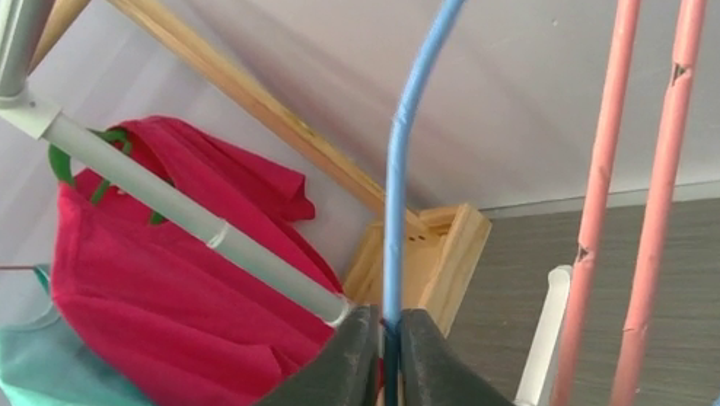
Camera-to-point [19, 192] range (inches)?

30.7

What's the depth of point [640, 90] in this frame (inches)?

22.8

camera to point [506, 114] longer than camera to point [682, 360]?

Yep.

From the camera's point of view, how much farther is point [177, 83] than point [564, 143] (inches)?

7.6

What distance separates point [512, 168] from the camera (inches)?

30.9

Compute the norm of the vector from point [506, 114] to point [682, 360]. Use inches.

12.6

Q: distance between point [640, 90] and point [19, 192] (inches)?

27.7

